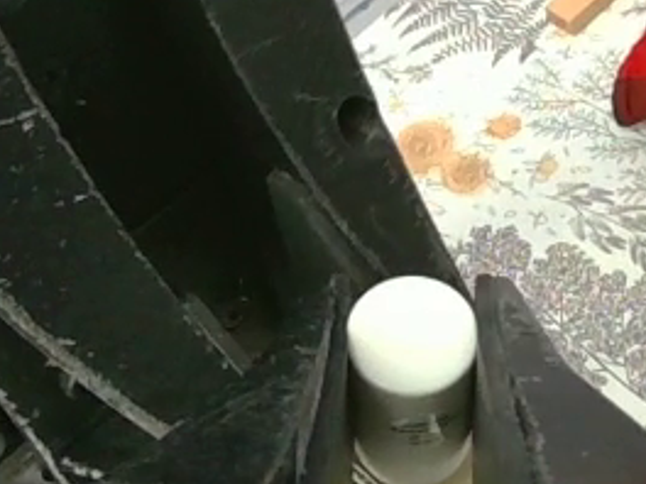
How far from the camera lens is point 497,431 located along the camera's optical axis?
0.091 meters

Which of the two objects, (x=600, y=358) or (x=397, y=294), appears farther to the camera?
(x=600, y=358)

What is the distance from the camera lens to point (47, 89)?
148 mm

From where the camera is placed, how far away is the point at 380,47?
73.1cm

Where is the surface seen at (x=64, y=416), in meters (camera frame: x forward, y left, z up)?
(0.160, 0.037, -0.025)

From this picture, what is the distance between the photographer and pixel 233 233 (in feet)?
0.590

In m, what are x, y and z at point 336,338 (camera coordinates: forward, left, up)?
(0.120, -0.002, -0.011)

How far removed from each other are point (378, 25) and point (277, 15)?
1.999 ft

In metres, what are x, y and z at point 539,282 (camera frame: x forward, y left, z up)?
(0.581, -0.120, -0.022)

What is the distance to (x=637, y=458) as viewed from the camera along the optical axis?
0.083 m

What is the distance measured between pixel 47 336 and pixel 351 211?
0.046 metres

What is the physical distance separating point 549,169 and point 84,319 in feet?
1.667

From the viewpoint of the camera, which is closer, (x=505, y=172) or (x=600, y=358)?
(x=600, y=358)

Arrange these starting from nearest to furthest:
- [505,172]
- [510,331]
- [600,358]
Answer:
[510,331] < [600,358] < [505,172]

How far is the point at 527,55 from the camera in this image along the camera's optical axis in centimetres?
66.9

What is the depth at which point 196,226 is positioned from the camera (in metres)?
0.175

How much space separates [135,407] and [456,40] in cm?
59.5

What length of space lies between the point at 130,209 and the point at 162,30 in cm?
2.8

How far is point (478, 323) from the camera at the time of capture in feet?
0.403

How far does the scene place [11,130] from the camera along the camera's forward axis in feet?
0.428

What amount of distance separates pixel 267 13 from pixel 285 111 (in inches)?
0.55

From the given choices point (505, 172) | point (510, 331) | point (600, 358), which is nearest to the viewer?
point (510, 331)
